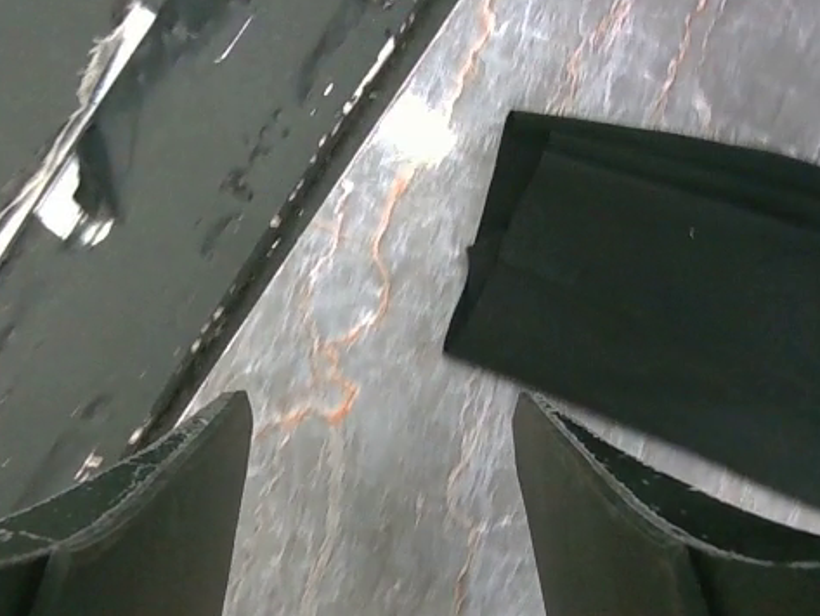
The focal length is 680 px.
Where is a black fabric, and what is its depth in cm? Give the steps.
Pixel: (742, 304)
Endpoints: (674, 442), (774, 156)
Size in pixels = √((774 - 674)² + (442 - 156)²) = 303 px
Actual size ≈ 10.0 cm
Distance = focal length × actual size / size in pixels = 680 × 10.0 / 303 = 22.4 cm
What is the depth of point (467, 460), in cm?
21.9
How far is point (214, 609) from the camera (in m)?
0.120
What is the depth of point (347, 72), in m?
0.204
